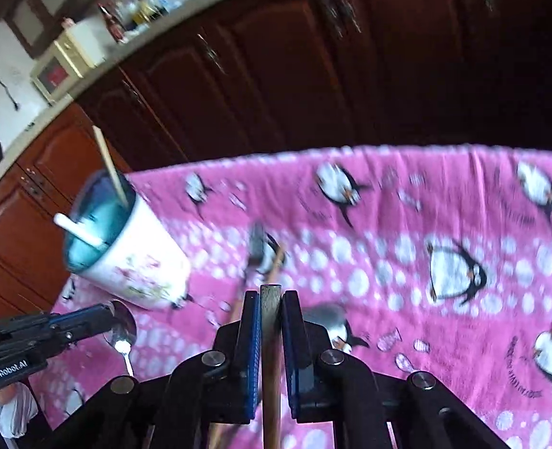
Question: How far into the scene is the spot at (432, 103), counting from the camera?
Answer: 29.7 inches or so.

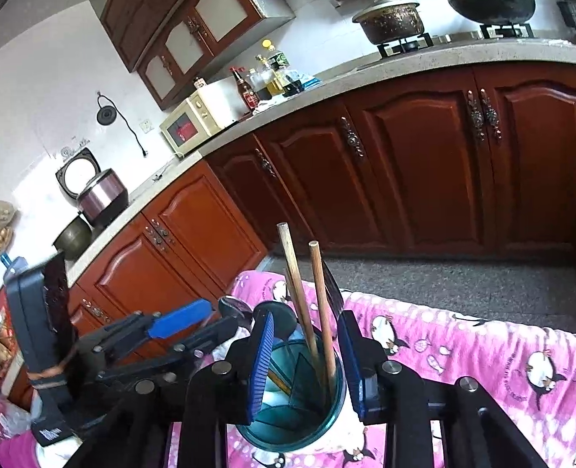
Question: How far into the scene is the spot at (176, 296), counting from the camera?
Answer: 43.4 inches or so.

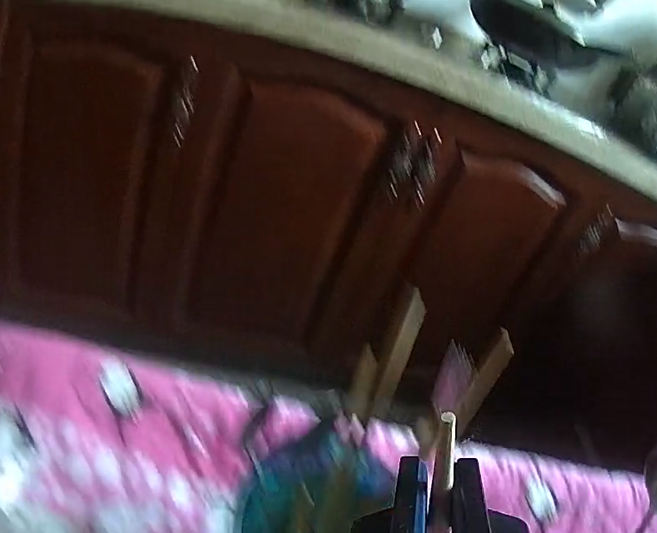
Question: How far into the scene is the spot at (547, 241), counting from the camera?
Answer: 39.5 inches or so.

